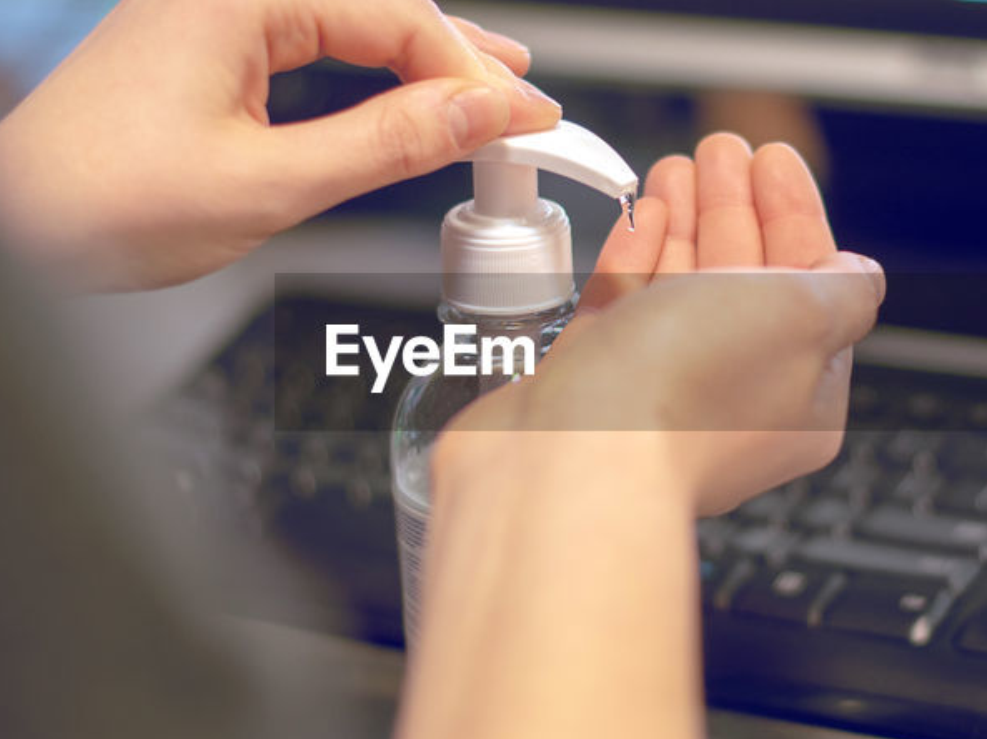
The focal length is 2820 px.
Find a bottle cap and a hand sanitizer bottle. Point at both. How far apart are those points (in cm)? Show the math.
Bottle cap: pixel (525, 223), depth ≈ 83.3 cm
Hand sanitizer bottle: pixel (495, 307), depth ≈ 83.3 cm
Gap in the image plane ≈ 2.6 cm
Depth gap = 83.3 − 83.3 = 0.0 cm
Total distance = √(gap in the image plane² + depth gap²) = √(2.6² + 0.0²) = 2.6 cm
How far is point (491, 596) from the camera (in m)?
0.695
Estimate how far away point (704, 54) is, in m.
1.173
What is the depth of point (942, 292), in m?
1.192
